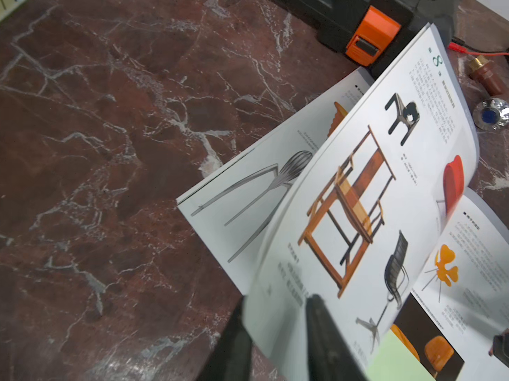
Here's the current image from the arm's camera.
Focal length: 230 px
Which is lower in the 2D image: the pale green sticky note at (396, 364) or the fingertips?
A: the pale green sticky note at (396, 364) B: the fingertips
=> A
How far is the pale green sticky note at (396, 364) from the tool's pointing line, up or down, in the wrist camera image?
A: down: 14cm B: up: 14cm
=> A
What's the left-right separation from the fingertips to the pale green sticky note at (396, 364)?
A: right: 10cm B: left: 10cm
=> A
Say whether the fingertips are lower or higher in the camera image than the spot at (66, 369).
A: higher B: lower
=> A
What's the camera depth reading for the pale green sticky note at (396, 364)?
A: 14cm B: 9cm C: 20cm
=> C
